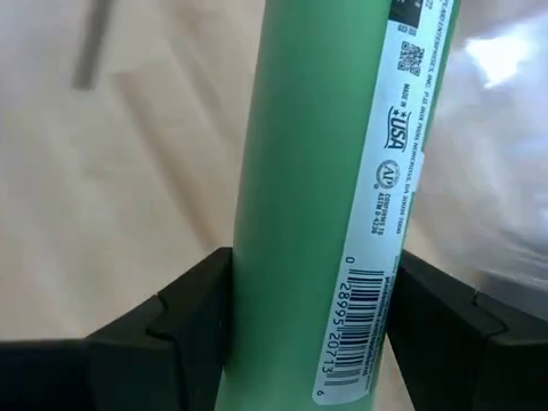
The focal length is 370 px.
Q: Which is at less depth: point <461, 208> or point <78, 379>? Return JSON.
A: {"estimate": "point <78, 379>"}
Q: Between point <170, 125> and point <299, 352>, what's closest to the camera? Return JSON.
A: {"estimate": "point <299, 352>"}
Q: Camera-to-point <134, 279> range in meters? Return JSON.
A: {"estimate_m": 0.224}
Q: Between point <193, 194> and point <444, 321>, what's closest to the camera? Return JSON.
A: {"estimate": "point <444, 321>"}
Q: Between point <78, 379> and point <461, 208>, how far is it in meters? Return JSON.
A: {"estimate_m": 0.291}
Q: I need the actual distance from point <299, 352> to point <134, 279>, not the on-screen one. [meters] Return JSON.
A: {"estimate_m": 0.167}
